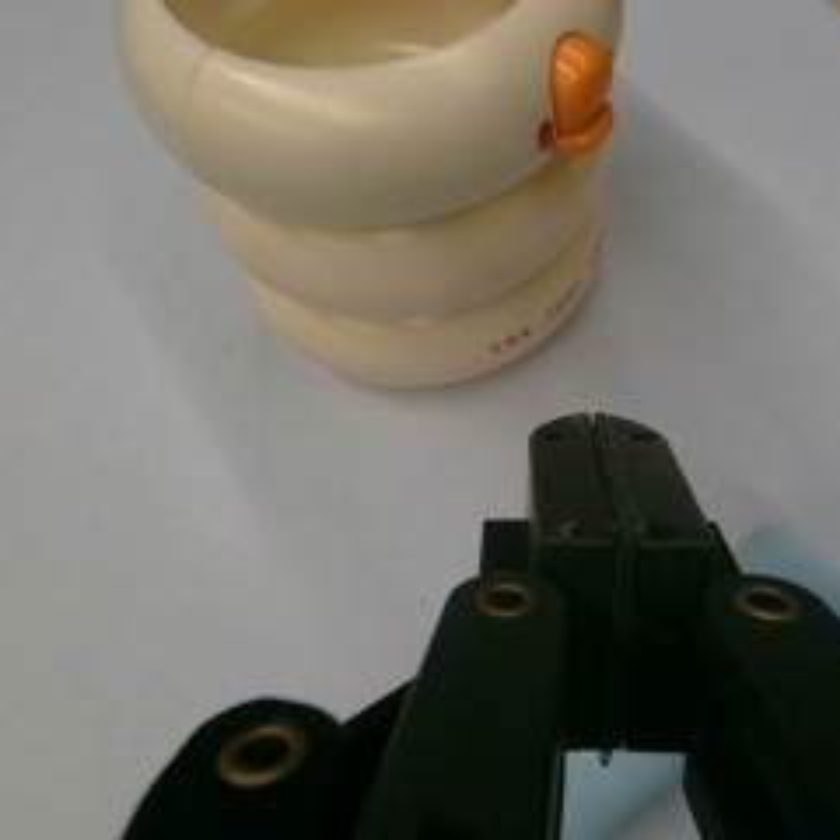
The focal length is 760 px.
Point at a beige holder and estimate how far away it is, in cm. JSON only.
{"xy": [383, 131], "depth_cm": 13.4}
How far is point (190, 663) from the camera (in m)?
0.182
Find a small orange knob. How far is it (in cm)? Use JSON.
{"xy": [582, 61], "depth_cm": 13.6}
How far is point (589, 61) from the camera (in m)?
0.136
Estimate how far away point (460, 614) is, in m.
0.069
